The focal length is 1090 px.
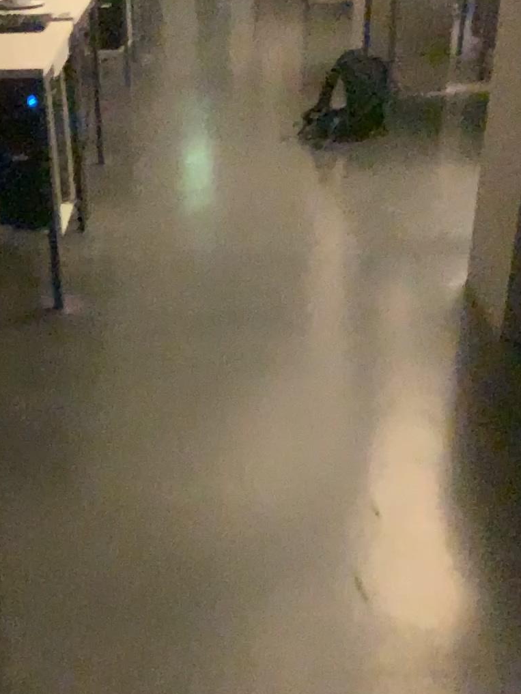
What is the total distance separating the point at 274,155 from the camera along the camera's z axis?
5013 millimetres

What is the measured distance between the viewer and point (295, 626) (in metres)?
2.07

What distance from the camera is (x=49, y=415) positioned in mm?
2808

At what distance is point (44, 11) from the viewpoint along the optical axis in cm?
382

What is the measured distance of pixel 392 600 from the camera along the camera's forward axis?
2.16 metres

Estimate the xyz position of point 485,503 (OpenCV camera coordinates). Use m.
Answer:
(0.50, 0.35, 2.48)

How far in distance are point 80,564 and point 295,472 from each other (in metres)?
0.60

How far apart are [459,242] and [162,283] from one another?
1.14 m

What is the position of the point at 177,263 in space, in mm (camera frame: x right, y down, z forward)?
(-290, -292, 3843)

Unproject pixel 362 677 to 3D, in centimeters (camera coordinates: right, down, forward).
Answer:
(18, 60, 195)

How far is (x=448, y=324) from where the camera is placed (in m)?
3.40

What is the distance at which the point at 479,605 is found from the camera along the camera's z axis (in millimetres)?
2144

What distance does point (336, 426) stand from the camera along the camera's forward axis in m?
2.79

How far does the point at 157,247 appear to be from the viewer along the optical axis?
3.97 meters
